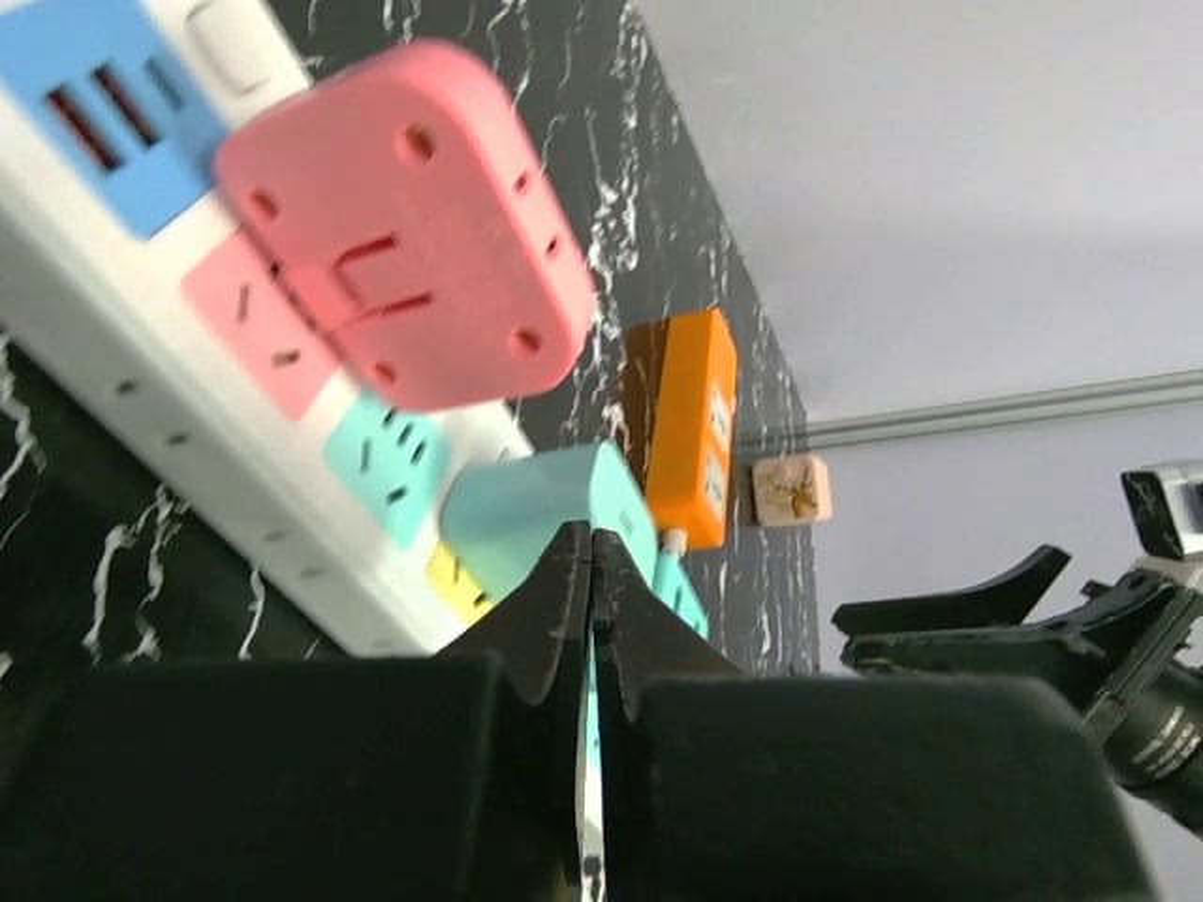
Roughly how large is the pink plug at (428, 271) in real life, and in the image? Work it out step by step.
Physical size ≈ 6.5 cm
Endpoints: (331, 77), (493, 401)
Size in pixels = √((493 − 331)² + (401 − 77)²) = 362 px
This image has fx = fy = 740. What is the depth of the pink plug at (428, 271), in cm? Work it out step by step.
Distance = focal length × physical size ÷ size in pixels = 740 × 6.5 ÷ 362 = 13.3 cm
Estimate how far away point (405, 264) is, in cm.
13.4
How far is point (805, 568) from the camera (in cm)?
82.3
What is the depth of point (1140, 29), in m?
0.486
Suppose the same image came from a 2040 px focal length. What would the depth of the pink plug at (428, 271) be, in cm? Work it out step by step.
Distance = focal length × physical size ÷ size in pixels = 2040 × 6.5 ÷ 362 = 36.6 cm
